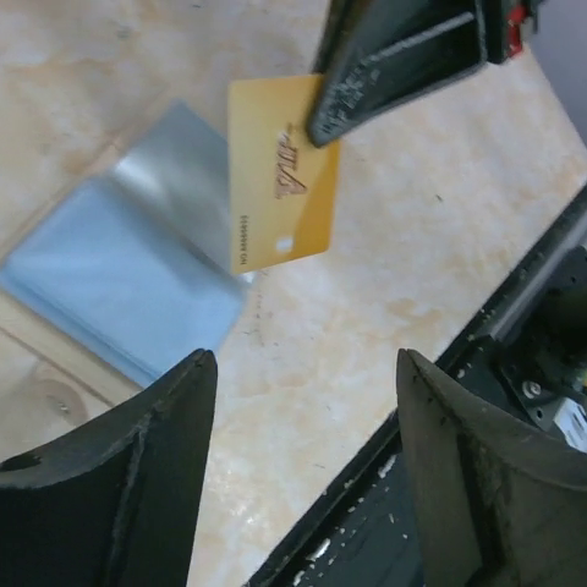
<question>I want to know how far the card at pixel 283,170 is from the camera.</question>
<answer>22.2 centimeters</answer>
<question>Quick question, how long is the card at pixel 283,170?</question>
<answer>8.0 centimeters</answer>
